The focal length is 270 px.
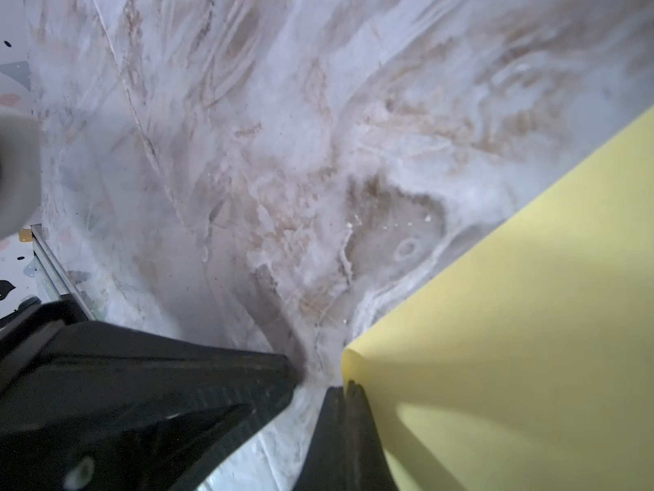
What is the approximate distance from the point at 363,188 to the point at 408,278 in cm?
3.0

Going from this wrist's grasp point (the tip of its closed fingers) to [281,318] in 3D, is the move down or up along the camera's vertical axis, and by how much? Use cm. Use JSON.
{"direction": "up", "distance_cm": 2.1}

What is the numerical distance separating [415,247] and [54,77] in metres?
0.416

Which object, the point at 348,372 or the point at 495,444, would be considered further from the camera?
the point at 348,372

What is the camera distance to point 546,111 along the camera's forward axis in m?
0.057

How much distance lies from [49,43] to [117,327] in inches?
14.26

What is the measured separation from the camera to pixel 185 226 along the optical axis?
0.163 metres

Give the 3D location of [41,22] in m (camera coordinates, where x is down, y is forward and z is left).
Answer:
(-0.223, 0.317, 0.305)

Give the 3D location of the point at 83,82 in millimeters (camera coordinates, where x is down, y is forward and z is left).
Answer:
(-130, 250, 206)

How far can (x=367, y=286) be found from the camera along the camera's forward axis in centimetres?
9.1

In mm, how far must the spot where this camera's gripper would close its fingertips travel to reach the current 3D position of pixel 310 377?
22

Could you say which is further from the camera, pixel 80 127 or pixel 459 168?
pixel 80 127

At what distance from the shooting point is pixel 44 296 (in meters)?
0.460

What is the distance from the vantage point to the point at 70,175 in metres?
0.305

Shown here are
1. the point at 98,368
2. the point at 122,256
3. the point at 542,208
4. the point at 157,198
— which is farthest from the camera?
the point at 122,256

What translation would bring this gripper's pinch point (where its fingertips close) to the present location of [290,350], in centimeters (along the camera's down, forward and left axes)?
(-0.9, 2.3, 2.3)

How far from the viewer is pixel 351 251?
93 mm

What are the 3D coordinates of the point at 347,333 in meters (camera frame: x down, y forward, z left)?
(0.029, 0.098, -0.008)

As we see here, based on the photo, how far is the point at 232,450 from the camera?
0.347 ft

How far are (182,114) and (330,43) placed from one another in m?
0.100

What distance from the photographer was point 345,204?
9.3 cm

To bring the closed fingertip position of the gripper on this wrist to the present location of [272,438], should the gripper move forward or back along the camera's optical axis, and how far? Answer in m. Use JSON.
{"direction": "forward", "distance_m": 0.037}

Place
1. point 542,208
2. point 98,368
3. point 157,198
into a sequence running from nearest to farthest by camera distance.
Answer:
1. point 542,208
2. point 98,368
3. point 157,198

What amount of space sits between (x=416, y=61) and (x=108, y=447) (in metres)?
0.145

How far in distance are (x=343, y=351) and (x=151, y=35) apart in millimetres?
196

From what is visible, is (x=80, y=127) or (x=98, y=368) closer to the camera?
(x=98, y=368)

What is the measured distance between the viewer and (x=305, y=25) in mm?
96
